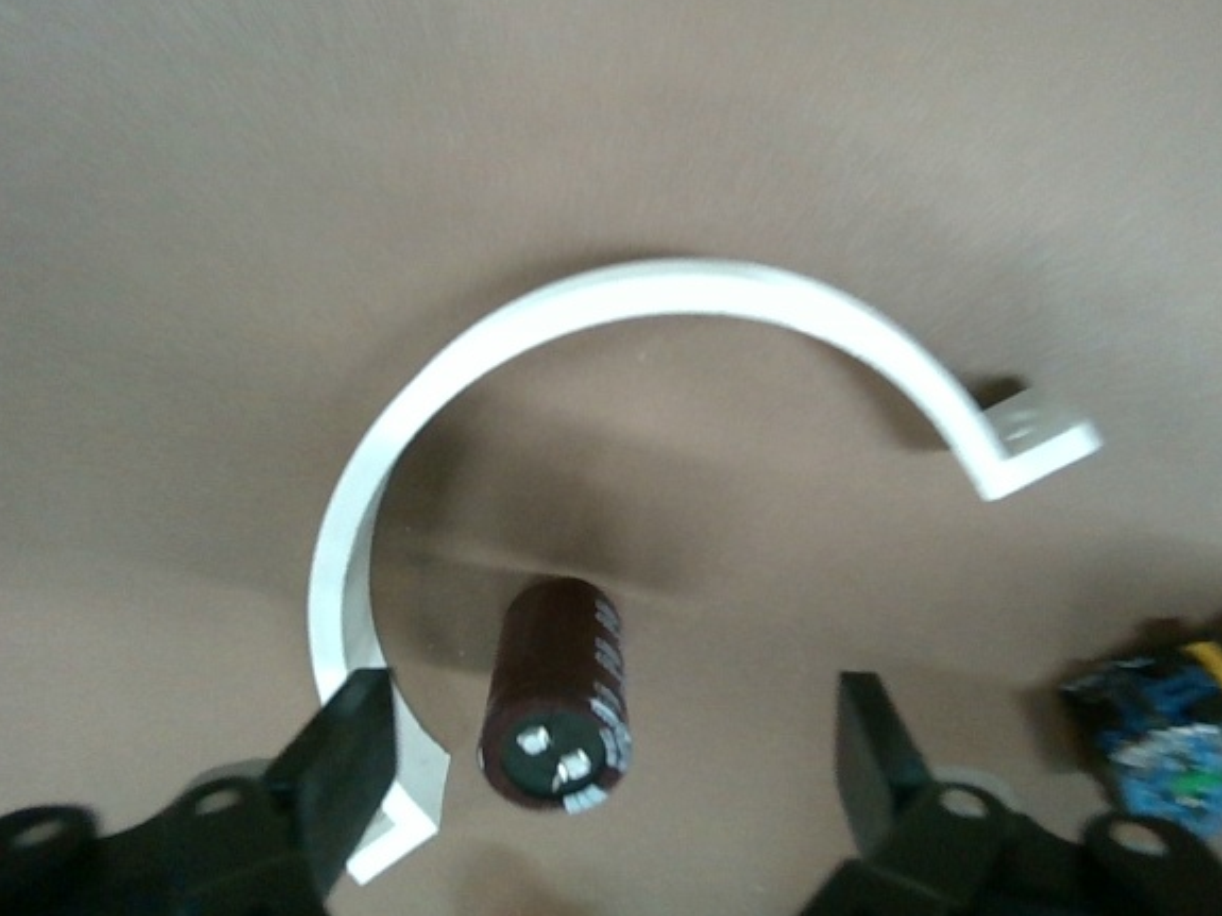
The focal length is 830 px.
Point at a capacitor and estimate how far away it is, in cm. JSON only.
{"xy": [557, 696], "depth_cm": 15.4}
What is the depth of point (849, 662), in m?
0.209
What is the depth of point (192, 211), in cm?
16.6
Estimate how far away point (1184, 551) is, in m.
0.206
